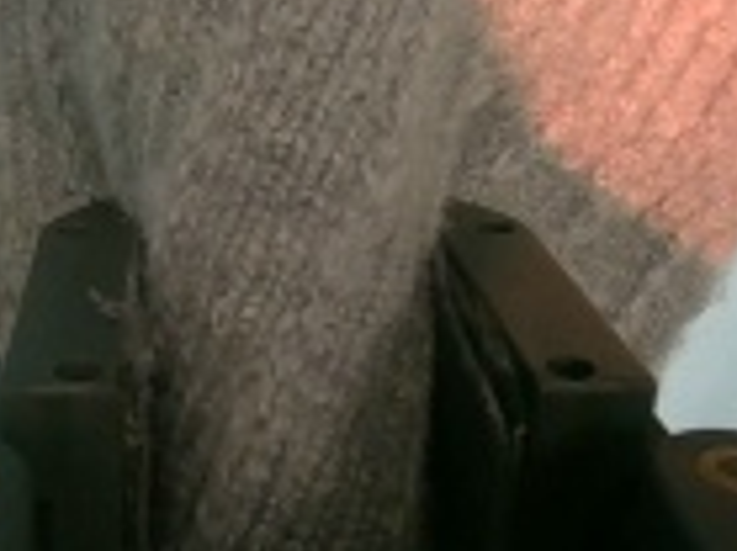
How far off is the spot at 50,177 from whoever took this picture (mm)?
118 mm
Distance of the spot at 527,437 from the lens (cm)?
7.9 cm
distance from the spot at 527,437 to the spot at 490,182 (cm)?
4.0 cm
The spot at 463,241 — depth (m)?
0.099 m
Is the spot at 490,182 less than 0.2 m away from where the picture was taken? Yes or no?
yes
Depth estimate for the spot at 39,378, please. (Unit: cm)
7.6 cm
